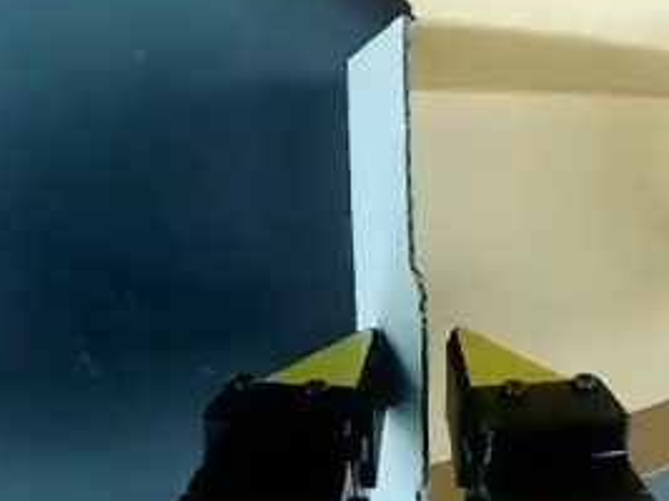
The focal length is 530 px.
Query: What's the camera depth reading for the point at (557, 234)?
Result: 18.3 cm
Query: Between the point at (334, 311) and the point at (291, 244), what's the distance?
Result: 2.6 cm
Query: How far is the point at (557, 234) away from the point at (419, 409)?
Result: 10.7 cm
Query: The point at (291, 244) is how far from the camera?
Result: 17.0 cm
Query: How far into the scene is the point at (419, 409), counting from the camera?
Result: 10.7 cm
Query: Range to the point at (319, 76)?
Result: 16.4 cm
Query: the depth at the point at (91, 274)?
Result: 16.2 cm
